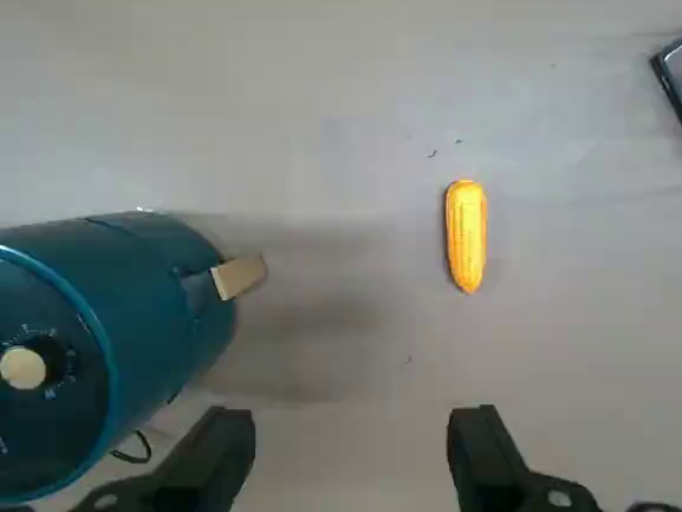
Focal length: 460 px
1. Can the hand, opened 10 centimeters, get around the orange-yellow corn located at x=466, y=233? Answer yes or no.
Yes.
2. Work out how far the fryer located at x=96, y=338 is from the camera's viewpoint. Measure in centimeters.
Roughly 34.3 centimeters.
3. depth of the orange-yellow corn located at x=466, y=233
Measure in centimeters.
Its depth is about 53.3 centimeters.
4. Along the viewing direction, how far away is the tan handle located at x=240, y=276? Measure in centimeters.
It's roughly 50.0 centimeters from the lens.
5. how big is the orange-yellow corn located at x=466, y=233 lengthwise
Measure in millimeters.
around 134 millimeters
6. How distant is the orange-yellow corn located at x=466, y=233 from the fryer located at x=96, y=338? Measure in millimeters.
That's roughly 379 millimeters.
